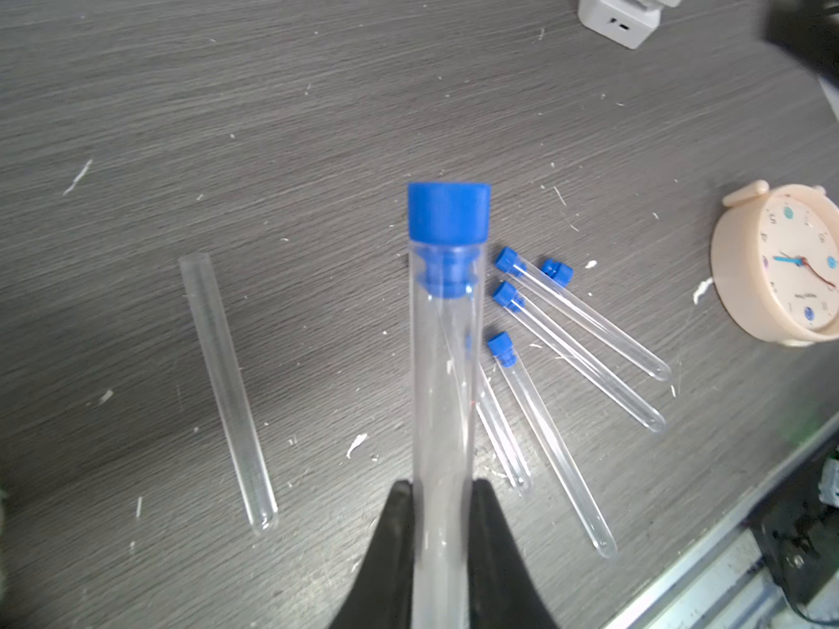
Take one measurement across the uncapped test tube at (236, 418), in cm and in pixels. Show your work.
True span: about 15.0 cm
Opposite edges: (192, 254), (266, 528)
Span in the image = sqrt((266 - 192)^2 + (528 - 254)^2) = 284 px
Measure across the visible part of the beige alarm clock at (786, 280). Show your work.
True span: about 12.9 cm
Opposite edges: (780, 344), (796, 184)
Span in the image = sqrt((796 - 780)^2 + (344 - 184)^2) = 161 px
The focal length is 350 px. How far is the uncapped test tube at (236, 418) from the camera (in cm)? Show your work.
Depth = focal length * true span / span in the image = 350 * 15.0 / 284 = 18.5 cm
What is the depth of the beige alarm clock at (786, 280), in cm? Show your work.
Depth = focal length * true span / span in the image = 350 * 12.9 / 161 = 28.0 cm
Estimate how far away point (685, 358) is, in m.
0.285
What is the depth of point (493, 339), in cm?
23.1
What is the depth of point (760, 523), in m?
0.269
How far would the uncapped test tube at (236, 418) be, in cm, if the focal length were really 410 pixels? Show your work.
Depth = focal length * true span / span in the image = 410 * 15.0 / 284 = 21.7 cm
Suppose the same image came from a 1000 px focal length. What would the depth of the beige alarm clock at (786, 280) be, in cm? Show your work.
Depth = focal length * true span / span in the image = 1000 * 12.9 / 161 = 80.1 cm
